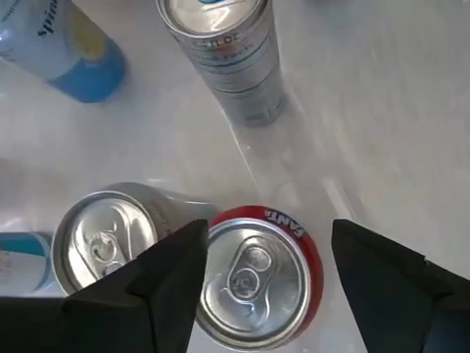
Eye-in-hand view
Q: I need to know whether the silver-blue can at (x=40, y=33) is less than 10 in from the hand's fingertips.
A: yes
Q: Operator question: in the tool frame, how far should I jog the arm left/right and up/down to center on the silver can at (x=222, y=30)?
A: 0.8 in to the left; 2.8 in up
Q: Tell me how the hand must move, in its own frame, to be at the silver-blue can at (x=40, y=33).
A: 5.7 in to the left; 2.9 in up; 5.0 in forward
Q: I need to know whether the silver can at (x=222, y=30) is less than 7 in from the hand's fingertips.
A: yes
